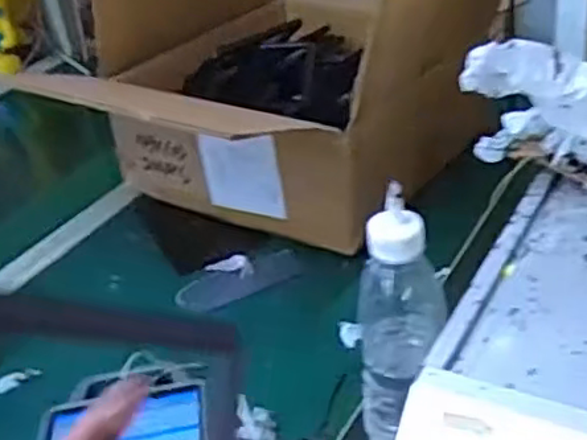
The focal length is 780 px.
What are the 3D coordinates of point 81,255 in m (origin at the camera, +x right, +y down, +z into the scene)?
(-0.228, 0.039, 0.859)

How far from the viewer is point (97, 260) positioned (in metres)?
0.84

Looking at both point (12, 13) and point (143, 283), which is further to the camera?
point (12, 13)

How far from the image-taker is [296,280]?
0.77m

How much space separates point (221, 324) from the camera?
74.5 centimetres

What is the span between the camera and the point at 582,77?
0.55 metres

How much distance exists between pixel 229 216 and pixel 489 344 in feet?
1.45

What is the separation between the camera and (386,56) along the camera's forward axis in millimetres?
679

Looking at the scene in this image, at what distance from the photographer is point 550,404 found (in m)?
0.42

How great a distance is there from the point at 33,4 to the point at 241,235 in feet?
2.34

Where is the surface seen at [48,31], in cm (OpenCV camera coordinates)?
(-42.9, -33.2, 140.4)

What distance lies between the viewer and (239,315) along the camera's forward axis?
0.75 m

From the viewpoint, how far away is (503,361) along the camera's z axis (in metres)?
0.46

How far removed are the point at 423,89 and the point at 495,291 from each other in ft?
1.15

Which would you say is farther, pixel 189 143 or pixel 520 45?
pixel 189 143

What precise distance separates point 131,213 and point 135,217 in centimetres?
1.1

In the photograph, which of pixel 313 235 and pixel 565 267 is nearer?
pixel 565 267

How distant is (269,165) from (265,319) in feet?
0.50

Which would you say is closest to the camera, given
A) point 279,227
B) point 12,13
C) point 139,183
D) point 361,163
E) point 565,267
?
point 565,267

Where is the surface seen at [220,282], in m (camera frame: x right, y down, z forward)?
(-0.072, 0.061, 0.778)

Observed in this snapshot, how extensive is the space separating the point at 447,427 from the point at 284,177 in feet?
1.29

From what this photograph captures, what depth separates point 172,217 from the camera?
3.018 ft

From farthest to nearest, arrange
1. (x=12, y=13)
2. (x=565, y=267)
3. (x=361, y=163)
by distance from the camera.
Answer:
(x=12, y=13) → (x=361, y=163) → (x=565, y=267)
